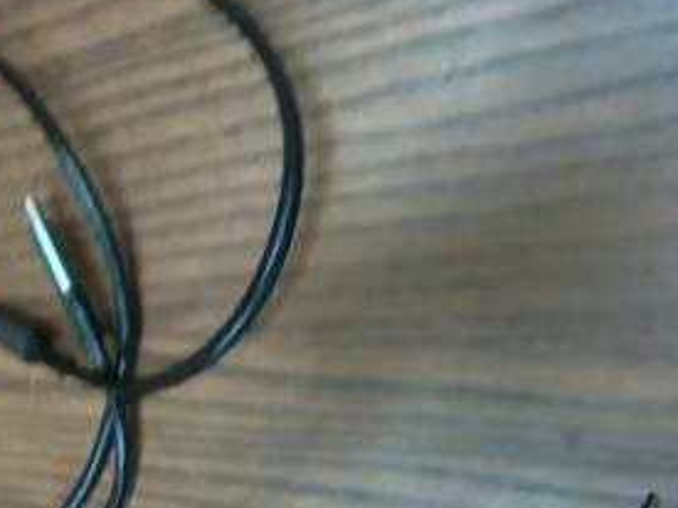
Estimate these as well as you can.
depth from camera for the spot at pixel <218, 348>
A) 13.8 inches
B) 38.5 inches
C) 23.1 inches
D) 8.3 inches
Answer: D
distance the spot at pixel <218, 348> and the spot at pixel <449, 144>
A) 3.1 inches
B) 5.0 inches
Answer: A
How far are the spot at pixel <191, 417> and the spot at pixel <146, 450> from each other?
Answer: 0.7 inches
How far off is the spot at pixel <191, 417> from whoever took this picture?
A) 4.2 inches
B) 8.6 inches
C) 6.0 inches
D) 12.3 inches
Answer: B
